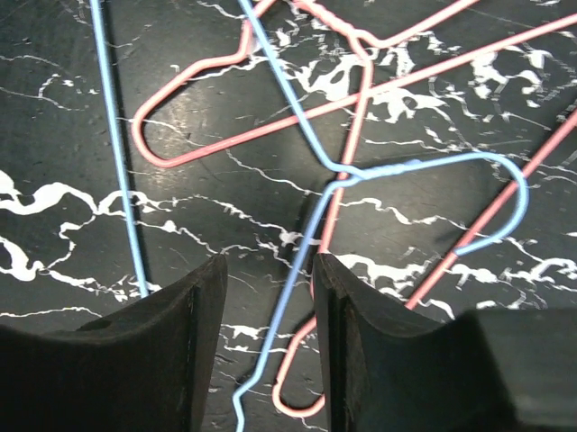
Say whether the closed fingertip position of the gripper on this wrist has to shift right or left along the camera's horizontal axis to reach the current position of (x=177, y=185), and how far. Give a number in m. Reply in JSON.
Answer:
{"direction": "left", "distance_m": 0.056}

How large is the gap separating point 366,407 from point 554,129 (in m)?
0.21

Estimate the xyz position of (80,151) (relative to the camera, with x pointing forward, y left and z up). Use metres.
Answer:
(0.196, 0.116, 0.038)

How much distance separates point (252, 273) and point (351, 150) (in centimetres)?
9.1

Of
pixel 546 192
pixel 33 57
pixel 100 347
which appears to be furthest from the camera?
pixel 546 192

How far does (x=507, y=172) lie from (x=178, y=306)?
202 millimetres

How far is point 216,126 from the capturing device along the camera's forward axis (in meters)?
0.20

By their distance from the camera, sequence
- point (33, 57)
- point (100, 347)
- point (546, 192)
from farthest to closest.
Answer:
1. point (546, 192)
2. point (33, 57)
3. point (100, 347)

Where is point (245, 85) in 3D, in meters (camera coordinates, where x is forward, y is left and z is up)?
(0.192, 0.024, 0.073)

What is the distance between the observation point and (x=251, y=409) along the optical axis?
23.1 centimetres

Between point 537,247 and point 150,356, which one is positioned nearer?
point 150,356

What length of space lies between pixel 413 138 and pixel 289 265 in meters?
0.10

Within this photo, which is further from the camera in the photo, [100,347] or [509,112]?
[509,112]

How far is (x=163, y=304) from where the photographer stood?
0.09m

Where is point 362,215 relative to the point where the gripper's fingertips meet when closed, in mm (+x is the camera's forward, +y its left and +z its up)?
(59, -51, 19)

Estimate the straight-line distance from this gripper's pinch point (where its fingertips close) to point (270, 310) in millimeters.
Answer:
80

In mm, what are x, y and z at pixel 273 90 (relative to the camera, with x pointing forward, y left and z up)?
(193, 9, 71)

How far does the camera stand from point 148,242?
207 millimetres

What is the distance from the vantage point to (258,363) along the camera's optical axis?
221mm

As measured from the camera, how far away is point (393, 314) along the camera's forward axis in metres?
0.08

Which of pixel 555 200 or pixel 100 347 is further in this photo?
pixel 555 200

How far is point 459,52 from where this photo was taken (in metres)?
0.19

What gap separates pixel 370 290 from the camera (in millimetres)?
99

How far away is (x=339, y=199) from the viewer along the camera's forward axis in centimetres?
20.4

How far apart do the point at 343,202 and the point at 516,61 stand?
0.12m

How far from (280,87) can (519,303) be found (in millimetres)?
199

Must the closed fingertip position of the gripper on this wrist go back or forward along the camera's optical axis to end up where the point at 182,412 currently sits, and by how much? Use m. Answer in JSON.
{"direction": "back", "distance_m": 0.067}
